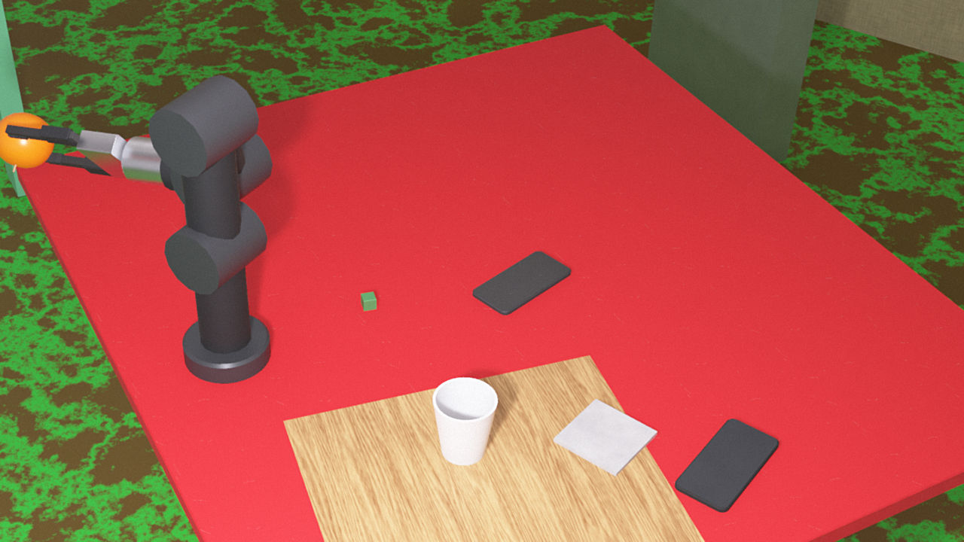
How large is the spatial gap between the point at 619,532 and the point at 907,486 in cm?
37.8

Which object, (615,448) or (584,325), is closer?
(615,448)

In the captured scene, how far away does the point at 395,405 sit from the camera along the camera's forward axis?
5.949 ft

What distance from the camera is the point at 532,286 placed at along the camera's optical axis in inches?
79.07

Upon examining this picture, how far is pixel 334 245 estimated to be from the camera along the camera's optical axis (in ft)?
6.833

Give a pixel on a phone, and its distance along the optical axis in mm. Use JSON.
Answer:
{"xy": [727, 465], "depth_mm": 1737}

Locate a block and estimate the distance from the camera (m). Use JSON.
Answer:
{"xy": [368, 301], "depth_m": 1.954}

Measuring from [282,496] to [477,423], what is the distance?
254mm

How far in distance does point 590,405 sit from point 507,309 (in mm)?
219

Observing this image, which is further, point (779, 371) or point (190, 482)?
point (779, 371)

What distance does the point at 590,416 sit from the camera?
70.90 inches

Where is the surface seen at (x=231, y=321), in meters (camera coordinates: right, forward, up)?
(-0.326, 1.801, -0.066)

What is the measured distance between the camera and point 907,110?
367.3 cm

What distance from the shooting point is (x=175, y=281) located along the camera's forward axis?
6.566ft

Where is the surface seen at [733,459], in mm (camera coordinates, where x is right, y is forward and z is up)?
(318, 1746, -238)

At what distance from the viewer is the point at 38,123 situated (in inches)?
72.78

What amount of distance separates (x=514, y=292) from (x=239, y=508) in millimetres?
539

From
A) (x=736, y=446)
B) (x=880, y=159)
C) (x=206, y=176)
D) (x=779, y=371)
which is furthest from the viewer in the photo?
(x=880, y=159)

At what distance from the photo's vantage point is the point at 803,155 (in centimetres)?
348.0
